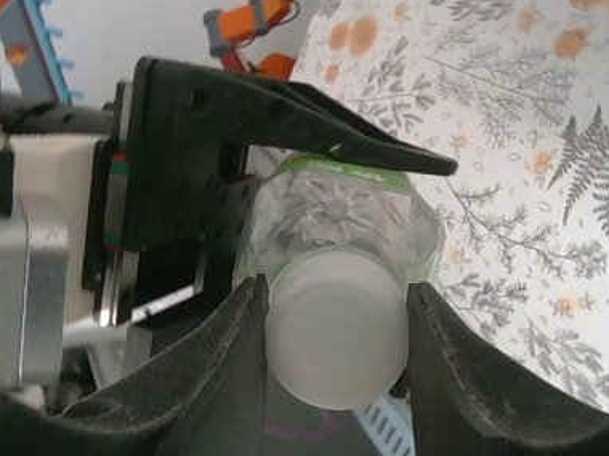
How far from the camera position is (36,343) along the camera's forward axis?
155mm

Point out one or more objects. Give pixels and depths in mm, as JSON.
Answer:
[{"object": "white cap", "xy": [332, 344], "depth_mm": 140}]

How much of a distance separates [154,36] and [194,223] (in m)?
0.51

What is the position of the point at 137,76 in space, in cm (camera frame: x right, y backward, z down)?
(-4.9, -18.9, -4.5)

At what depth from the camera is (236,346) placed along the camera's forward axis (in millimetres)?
101

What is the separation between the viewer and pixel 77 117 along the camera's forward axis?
0.24 meters

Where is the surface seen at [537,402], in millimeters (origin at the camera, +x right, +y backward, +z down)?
(28, -75, 21)

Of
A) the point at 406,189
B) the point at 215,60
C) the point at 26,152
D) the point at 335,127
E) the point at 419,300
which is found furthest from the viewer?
the point at 215,60

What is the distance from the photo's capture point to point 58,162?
0.18 meters

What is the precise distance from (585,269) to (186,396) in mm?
352

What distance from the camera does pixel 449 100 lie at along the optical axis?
492 millimetres

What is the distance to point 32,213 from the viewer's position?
15.3 cm

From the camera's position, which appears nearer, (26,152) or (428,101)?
(26,152)

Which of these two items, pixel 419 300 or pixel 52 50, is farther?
pixel 52 50

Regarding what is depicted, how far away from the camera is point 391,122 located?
0.55 meters

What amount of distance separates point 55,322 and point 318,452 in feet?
1.56

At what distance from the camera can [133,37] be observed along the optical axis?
67.3cm
